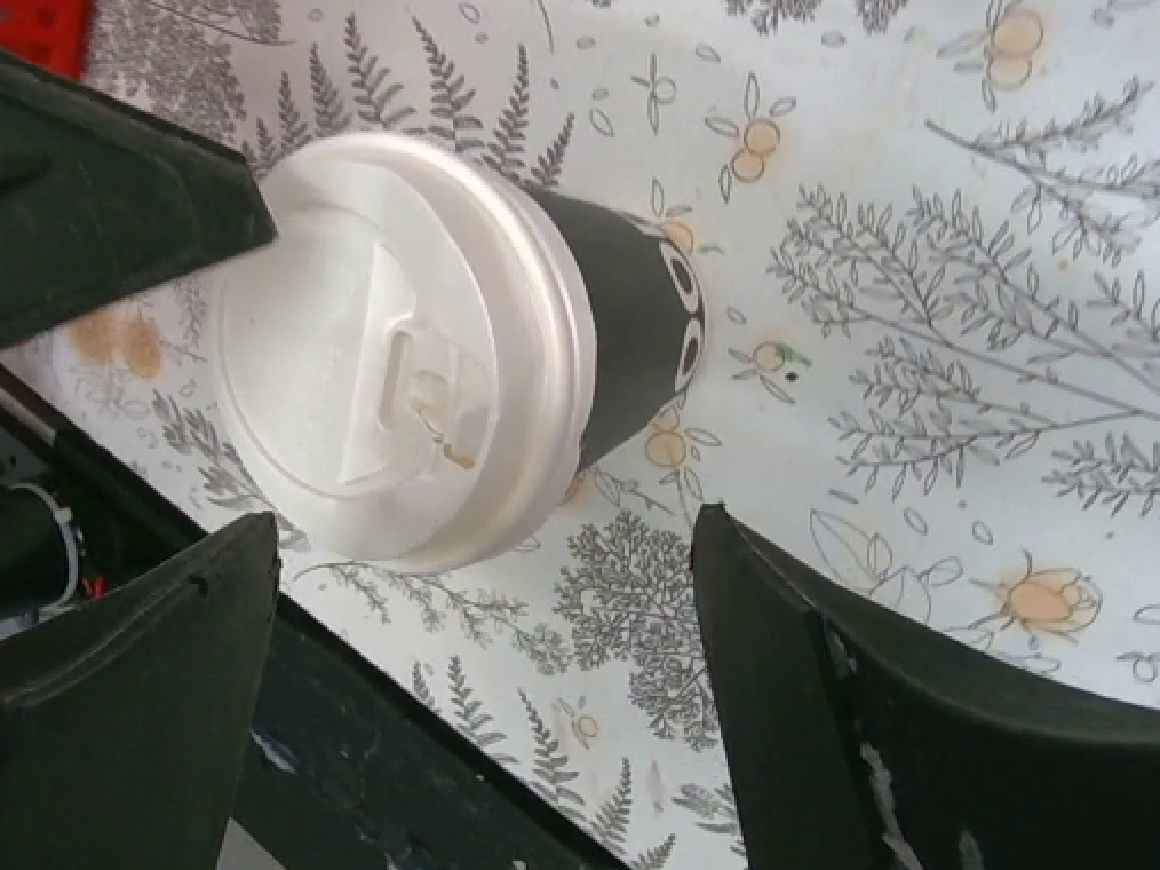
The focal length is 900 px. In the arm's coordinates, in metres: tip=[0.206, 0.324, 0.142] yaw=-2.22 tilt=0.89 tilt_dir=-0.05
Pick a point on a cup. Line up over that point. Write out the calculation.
Cup: pixel (449, 333)
Spot straight below the gripper: (558, 507)
Error right in the picture ~ -0.016 m
Error up in the picture ~ 0.032 m
Picture right, in the arm's axes = (cos(yaw), sin(yaw)) = (cos(-2.22), sin(-2.22)) = (-0.605, -0.797)
Picture up, in the arm's axes = (-sin(yaw), cos(yaw)) = (0.797, -0.605)
Move = error right * picture right + error up * picture up = -0.016 * (-0.605, -0.797) + 0.032 * (0.797, -0.605) = (0.035, -0.007) m
Target = tip + move = (0.206, 0.324) + (0.035, -0.007) = (0.241, 0.317) m
Length of the move = sqrt(0.035**2 + (-0.007)**2) = 0.036 m
Lined up before the move (within 0.02 m)? 0.036 >= 0.02, so no
